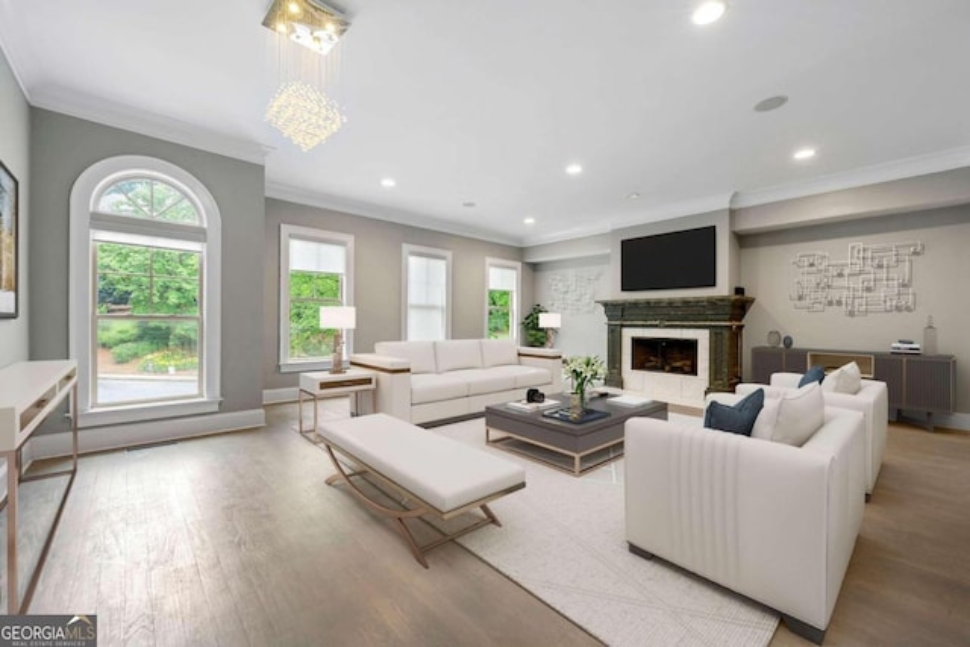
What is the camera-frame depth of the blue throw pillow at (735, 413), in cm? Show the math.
Edge pixels: (705, 410), (761, 410)
Real size parallel to the image plane ≈ 26.7 cm
Size in pixels = 761 − 705 = 56 px
Focal length ≈ 400 px
Distance = focal length × real size / size in pixels = 400 × 26.7 / 56 = 190.7 cm
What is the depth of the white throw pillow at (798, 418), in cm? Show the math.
Edge pixels: (798, 388), (798, 446)
Real size parallel to the image plane ≈ 26.5 cm
Size in pixels = 446 − 388 = 58 px
Distance = focal length × real size / size in pixels = 400 × 26.5 / 58 = 182.8 cm
